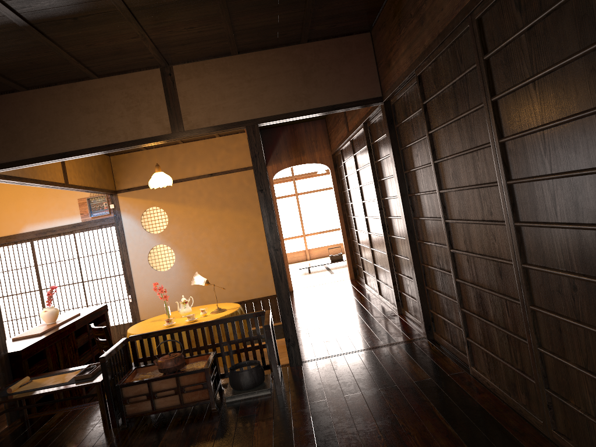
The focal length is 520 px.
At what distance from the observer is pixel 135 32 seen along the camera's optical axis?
338 centimetres

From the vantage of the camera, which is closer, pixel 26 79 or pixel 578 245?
pixel 578 245

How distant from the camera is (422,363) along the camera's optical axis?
3.72 meters

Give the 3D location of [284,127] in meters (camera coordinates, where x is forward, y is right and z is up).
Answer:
(8.14, -0.21, 1.28)

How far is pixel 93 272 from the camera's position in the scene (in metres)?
9.79

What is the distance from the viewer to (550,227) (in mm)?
2043

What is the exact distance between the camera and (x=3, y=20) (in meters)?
2.91

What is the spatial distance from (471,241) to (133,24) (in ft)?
8.06

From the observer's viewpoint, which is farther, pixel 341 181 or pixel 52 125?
pixel 341 181

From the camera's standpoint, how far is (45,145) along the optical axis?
4.16m

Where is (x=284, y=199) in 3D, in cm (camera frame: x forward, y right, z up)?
(1655, -42, 28)

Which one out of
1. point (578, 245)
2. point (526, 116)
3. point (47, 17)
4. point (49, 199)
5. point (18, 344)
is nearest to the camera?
point (578, 245)

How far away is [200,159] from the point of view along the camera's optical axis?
26.5 feet

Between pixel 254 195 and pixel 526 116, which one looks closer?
pixel 526 116

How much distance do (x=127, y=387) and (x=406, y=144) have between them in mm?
2721

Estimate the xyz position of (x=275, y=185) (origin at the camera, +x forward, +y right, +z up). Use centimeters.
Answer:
(1656, -74, 74)

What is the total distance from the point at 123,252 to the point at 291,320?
15.2 feet

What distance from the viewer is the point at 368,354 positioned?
4.17m

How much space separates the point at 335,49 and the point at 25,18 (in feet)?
7.55

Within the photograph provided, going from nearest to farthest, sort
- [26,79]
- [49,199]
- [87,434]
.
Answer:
[87,434]
[26,79]
[49,199]

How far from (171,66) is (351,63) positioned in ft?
4.85

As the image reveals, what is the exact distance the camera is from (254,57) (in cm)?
424

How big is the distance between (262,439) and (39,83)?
3161 mm
